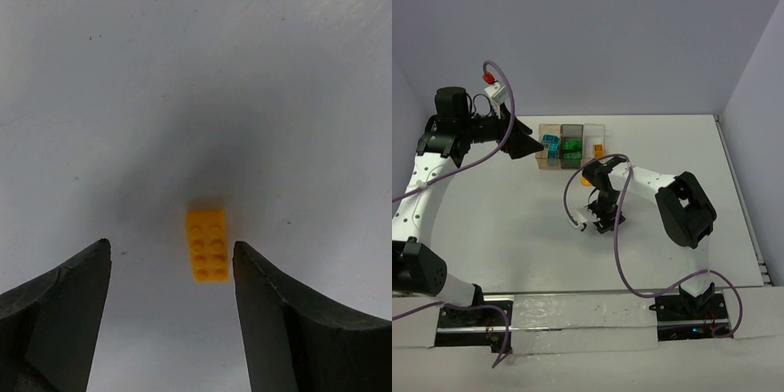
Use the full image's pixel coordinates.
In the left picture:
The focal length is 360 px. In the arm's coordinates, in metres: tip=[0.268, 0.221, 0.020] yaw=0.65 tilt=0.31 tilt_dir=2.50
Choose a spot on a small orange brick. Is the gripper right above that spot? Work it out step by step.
Small orange brick: pixel (208, 245)
Spot straight below the gripper: (172, 232)
Offset right in the image ~ 0.016 m
Offset up in the image ~ 0.000 m
Image right, in the arm's axes = (cos(yaw), sin(yaw)) = (cos(0.65), sin(0.65)) = (0.796, 0.605)
Image up, in the arm's axes = (-sin(yaw), cos(yaw)) = (-0.605, 0.796)
Move = offset right * image right + offset up * image up = 0.016 * (0.796, 0.605) + 0.000 * (-0.605, 0.796) = (0.013, 0.010) m
Goal = tip + move = (0.268, 0.221) + (0.013, 0.010) = (0.281, 0.231) m
Length of the move = sqrt(0.013**2 + 0.010**2) = 0.016 m
Lined up (within 0.02 m)? 0.016 < 0.02, so yes
